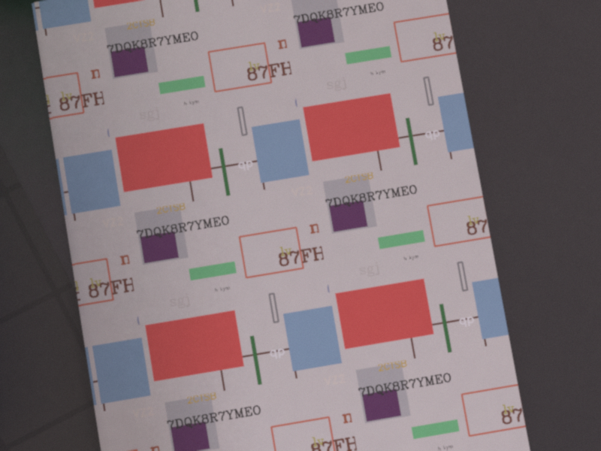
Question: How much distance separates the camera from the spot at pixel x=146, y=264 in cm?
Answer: 63.0 cm

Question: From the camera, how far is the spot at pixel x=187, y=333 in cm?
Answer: 62.7 cm

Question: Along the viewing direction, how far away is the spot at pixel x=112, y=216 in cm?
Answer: 63.1 cm

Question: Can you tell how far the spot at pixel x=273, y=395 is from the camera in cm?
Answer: 62.5 cm

